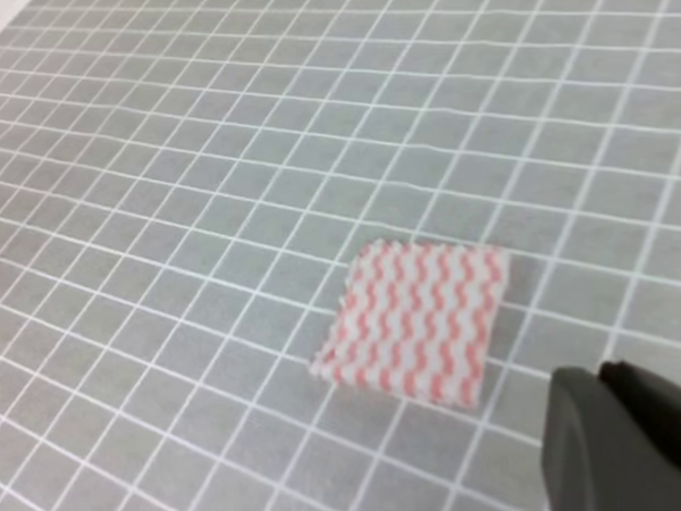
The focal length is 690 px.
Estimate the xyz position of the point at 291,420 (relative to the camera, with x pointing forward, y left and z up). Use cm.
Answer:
(42.8, 3.1, -10.3)

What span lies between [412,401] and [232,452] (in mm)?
118

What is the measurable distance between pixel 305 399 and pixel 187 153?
0.301 meters

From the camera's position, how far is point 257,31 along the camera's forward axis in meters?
0.728

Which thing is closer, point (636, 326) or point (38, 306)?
point (636, 326)

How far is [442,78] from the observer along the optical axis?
582 mm

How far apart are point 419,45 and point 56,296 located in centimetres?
38.0

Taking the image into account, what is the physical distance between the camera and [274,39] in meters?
0.708

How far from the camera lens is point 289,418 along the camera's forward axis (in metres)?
0.430

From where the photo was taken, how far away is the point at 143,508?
1.396ft

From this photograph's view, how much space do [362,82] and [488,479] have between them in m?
0.372

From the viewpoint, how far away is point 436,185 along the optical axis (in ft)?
1.675

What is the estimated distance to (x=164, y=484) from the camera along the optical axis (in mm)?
431

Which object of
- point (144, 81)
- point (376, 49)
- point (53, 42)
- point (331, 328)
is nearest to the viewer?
point (331, 328)

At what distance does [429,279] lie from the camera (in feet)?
1.504

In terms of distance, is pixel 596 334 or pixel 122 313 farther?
pixel 122 313

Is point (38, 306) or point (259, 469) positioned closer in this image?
point (259, 469)

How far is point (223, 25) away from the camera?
2.494ft

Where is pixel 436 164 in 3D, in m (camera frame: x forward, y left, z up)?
(0.524, -0.072, 0.069)

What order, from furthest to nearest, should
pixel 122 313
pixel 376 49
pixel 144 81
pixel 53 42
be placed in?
pixel 53 42
pixel 144 81
pixel 376 49
pixel 122 313

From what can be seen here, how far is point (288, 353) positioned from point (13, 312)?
0.889 ft

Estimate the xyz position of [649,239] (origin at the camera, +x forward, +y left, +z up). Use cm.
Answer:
(42.5, -18.6, 1.0)

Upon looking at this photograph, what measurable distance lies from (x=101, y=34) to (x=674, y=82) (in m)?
0.649
